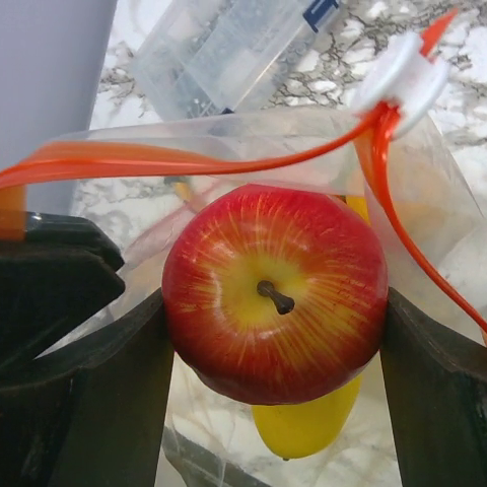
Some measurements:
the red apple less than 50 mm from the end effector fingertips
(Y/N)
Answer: Y.
